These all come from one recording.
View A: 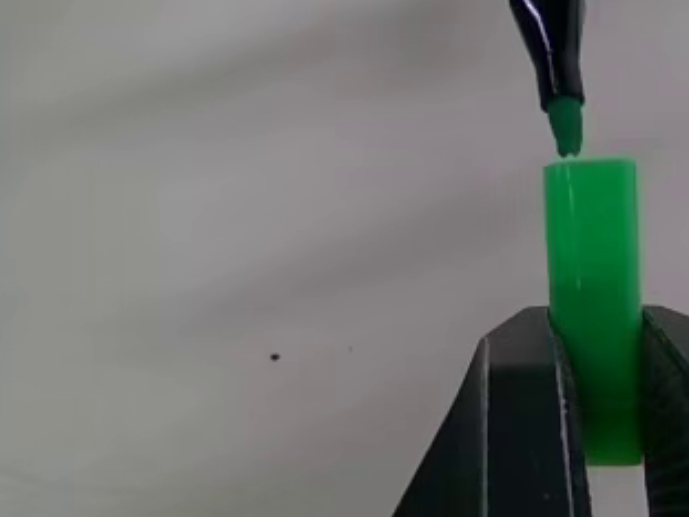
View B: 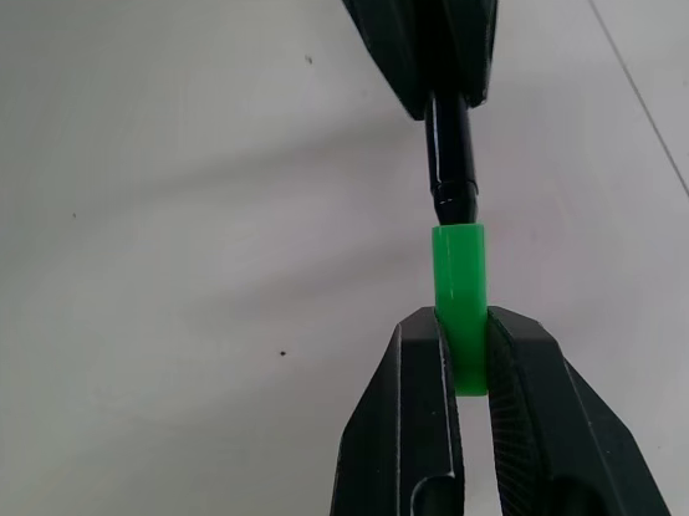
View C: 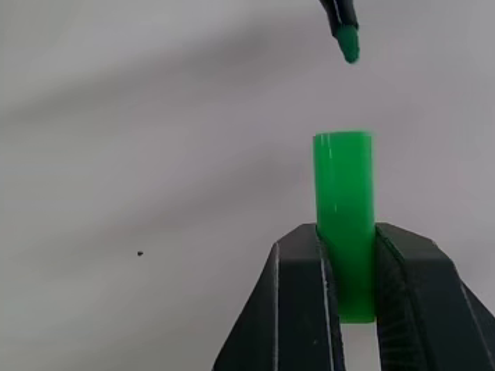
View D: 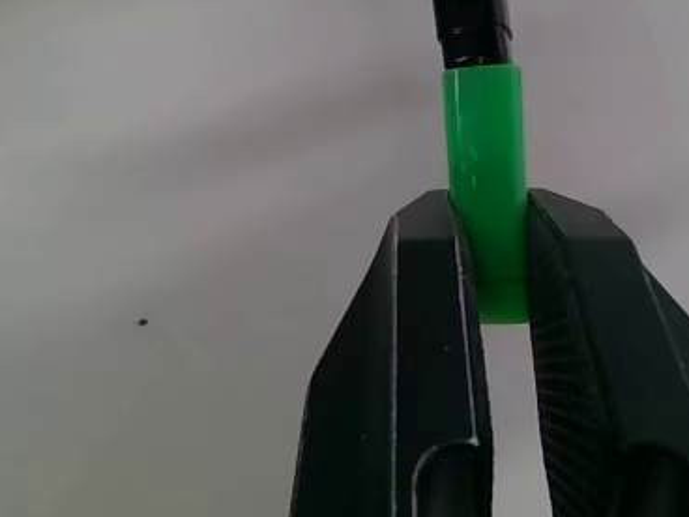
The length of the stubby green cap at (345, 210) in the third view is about 3.3 cm.
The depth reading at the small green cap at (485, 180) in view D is 9.5 cm.
